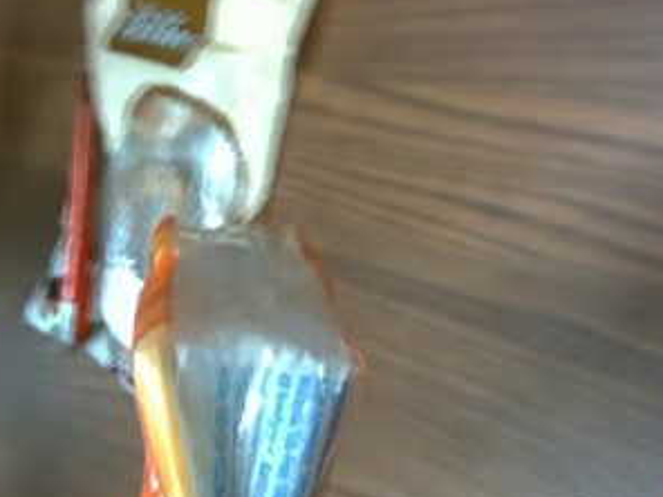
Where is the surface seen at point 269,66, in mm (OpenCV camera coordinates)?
(-26, -74, 303)

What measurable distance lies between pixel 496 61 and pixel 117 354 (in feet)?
0.754

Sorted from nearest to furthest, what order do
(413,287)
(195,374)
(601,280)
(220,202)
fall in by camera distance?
(195,374) → (601,280) → (413,287) → (220,202)

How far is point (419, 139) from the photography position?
11.12 inches

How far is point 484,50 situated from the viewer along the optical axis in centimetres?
26.5

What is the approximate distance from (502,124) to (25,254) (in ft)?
1.087

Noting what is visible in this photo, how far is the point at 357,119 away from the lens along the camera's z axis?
0.298 m

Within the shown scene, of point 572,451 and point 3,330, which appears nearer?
point 572,451

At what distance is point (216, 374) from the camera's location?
3.07 inches

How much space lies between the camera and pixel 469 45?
0.880 feet

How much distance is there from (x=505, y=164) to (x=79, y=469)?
1.100 feet

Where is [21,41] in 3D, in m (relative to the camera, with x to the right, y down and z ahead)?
(-0.194, -0.129, 0.442)

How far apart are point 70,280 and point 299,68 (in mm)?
165

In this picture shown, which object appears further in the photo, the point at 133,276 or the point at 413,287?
the point at 133,276

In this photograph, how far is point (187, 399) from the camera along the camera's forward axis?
78 millimetres

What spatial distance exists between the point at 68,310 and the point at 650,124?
11.10 inches

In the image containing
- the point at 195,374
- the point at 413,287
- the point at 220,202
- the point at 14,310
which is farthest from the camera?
the point at 14,310

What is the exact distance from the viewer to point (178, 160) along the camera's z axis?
1.092 feet

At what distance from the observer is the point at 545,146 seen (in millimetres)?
255

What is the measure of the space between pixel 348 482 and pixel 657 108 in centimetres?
18.9

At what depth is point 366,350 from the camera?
30.5 centimetres

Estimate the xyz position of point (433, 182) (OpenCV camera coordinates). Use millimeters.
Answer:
(37, -24, 281)

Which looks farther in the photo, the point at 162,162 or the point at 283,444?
the point at 162,162
